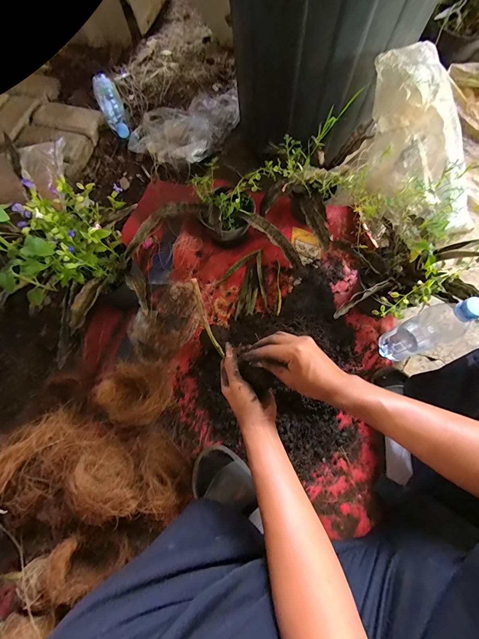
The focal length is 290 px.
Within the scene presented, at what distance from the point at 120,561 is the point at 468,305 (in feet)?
2.332

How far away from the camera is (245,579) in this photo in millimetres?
284

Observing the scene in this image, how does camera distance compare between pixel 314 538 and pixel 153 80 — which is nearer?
pixel 314 538

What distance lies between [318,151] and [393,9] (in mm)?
236

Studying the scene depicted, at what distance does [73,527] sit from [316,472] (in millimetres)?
451

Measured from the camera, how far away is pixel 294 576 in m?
0.287

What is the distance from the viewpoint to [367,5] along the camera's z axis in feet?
1.537

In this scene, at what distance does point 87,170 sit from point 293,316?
2.472ft

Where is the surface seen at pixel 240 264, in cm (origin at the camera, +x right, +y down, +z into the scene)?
(0.4, -14.2, 73.3)

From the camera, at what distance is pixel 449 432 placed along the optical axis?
308 millimetres

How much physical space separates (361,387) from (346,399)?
0.086ft

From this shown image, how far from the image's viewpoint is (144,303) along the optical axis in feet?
1.780

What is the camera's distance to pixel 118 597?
0.266 m

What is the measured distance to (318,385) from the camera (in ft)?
1.185

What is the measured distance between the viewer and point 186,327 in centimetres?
67.5

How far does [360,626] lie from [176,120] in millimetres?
1119

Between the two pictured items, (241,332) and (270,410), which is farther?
(241,332)

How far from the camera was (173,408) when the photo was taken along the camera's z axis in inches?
23.76

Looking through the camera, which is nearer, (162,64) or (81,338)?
(81,338)

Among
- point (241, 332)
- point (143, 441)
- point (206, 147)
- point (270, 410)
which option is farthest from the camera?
point (206, 147)

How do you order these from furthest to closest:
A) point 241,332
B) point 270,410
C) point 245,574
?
1. point 241,332
2. point 270,410
3. point 245,574

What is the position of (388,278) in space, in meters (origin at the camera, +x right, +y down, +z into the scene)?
(0.298, -0.081, 0.572)

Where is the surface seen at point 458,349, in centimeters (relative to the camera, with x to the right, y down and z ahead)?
(49.4, 6.9, 64.6)
